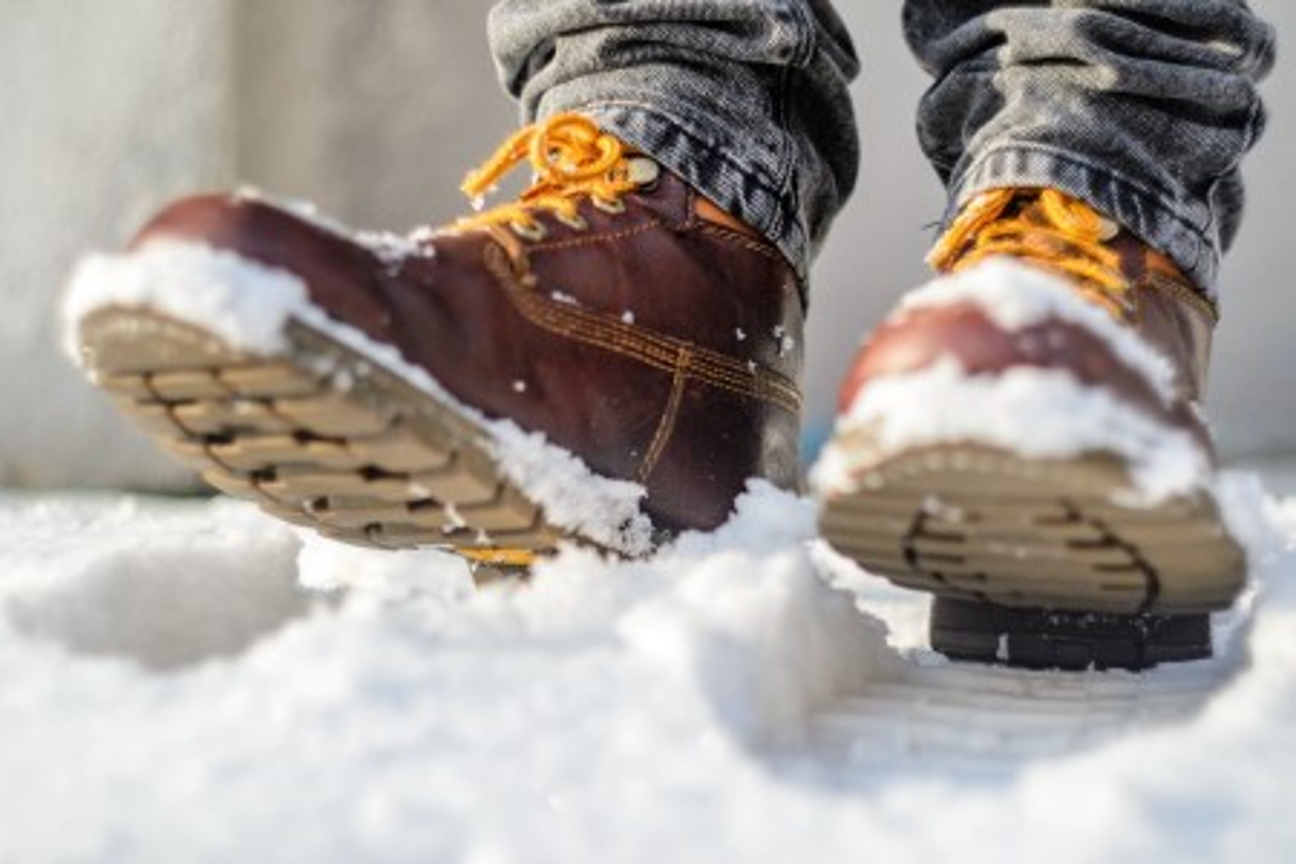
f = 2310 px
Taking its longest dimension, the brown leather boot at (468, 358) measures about 0.27 m.
